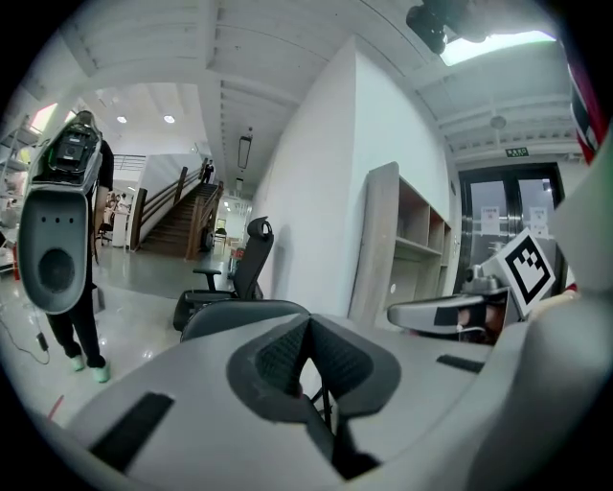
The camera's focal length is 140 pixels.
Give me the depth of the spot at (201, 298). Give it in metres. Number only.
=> 0.61
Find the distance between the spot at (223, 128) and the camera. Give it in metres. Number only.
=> 2.00
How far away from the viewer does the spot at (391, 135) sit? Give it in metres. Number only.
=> 0.60
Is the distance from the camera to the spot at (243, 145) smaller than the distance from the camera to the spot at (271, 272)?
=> No
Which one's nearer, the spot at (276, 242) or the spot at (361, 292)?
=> spot at (361, 292)
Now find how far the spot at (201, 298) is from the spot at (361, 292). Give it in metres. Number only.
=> 0.75
